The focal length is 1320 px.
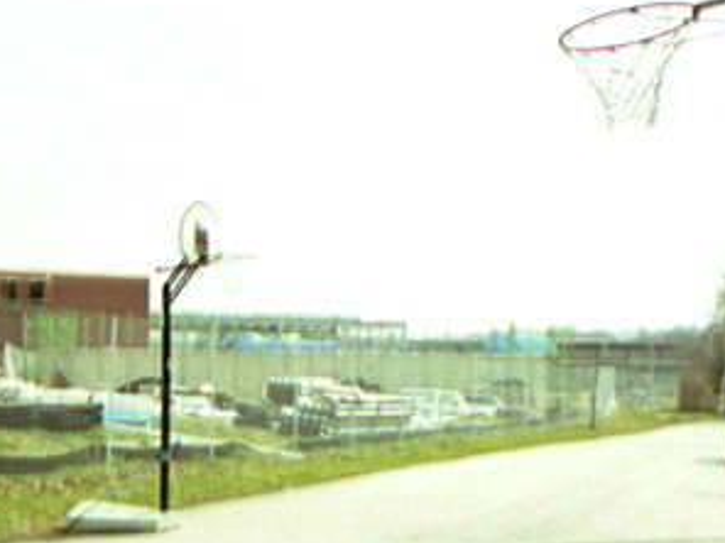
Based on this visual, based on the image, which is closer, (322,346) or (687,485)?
(687,485)

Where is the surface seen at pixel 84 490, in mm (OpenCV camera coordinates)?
(-3547, 2807, 17170)

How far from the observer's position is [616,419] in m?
54.3

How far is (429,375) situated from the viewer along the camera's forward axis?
125 ft

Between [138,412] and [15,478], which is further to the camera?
[138,412]

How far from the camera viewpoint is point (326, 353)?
104ft

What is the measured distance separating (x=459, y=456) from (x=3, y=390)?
9.70 metres

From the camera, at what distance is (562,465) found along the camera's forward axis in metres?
26.3

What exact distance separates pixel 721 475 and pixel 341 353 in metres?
10.9

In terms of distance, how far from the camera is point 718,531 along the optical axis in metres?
15.2

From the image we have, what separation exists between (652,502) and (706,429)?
34.1 metres

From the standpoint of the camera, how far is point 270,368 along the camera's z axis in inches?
1486

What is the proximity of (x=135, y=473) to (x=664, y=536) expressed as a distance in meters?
8.36

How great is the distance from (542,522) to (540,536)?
149 centimetres

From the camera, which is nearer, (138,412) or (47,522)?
(47,522)

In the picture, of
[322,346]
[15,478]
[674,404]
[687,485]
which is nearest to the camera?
[15,478]

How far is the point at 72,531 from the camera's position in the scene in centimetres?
1401

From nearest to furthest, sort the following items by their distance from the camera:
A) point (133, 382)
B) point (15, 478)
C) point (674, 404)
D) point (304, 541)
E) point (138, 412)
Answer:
point (304, 541) < point (15, 478) < point (138, 412) < point (133, 382) < point (674, 404)

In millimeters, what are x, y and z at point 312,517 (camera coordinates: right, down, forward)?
(-604, 2995, 16133)

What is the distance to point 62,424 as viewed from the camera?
72.7ft

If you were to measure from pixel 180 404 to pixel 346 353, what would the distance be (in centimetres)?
524

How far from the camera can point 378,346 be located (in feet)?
120

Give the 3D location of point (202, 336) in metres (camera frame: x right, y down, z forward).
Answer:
(-6.29, 2.55, 52.42)
